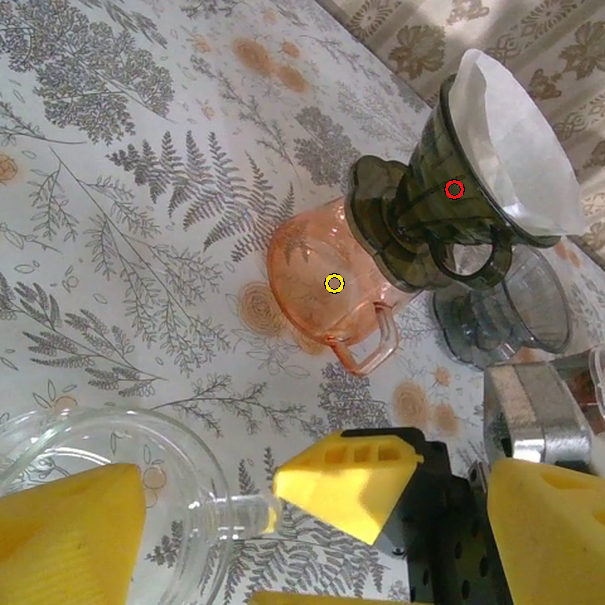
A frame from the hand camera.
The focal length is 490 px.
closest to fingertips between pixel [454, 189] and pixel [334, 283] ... Pixel [454, 189]
